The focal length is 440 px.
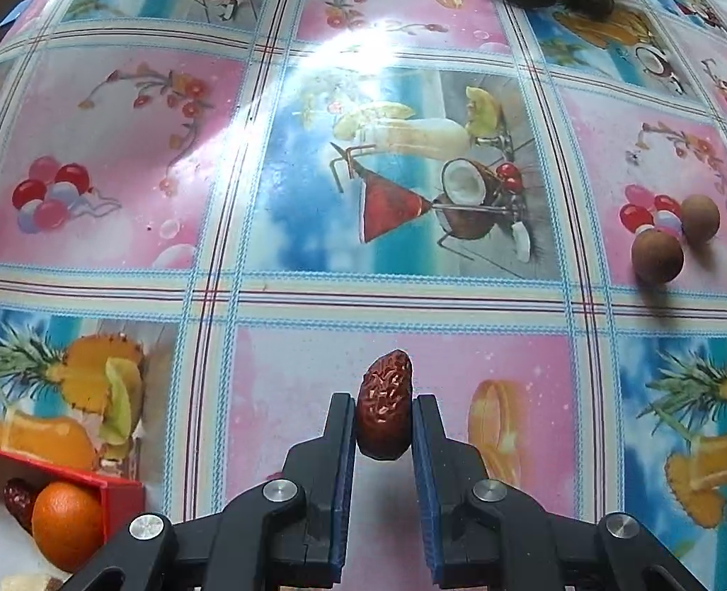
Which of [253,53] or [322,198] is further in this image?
[253,53]

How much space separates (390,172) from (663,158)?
0.515 feet

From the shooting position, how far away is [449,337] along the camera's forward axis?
6.17 inches

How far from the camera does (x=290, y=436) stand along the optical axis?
144 millimetres

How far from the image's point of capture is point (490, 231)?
0.566 feet

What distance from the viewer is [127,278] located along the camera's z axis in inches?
6.58

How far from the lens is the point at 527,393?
14.8cm

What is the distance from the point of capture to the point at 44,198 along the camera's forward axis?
0.558ft

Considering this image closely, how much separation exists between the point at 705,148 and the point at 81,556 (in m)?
0.366

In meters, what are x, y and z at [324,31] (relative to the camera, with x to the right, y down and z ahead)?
(-0.024, -0.154, 0.221)

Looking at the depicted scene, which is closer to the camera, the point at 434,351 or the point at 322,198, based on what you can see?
the point at 434,351

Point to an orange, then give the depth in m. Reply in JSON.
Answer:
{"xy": [68, 524], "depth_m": 0.100}

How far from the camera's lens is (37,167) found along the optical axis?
0.169m

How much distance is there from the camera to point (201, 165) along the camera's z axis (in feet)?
0.618

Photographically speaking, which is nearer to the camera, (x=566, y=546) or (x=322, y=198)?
(x=566, y=546)

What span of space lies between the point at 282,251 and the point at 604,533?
5.72 inches

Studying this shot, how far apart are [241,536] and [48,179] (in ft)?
0.652

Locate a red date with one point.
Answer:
(18, 499)

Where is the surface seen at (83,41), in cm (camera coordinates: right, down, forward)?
(-16.0, -14.4, 17.8)
